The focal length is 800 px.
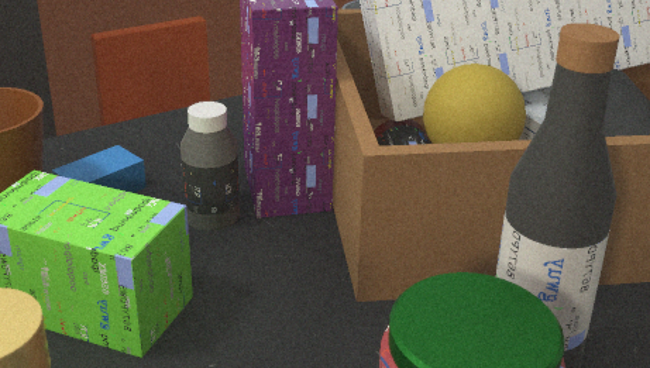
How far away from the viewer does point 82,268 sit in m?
0.51

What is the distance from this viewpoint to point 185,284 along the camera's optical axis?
1.856ft

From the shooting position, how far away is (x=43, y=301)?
53.7 cm

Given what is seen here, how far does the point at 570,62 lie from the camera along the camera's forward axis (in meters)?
0.41

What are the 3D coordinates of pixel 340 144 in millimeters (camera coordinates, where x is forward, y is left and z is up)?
(626, -12, 32)

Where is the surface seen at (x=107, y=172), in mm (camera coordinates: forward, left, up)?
(677, 183, 10)

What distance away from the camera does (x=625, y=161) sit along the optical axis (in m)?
0.55

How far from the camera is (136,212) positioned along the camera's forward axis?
1.748ft

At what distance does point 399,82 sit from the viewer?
0.68 metres

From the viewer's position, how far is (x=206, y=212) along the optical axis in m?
0.65

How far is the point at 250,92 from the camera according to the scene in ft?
2.10

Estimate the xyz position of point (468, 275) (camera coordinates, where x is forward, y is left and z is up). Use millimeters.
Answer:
(398, -72, -45)
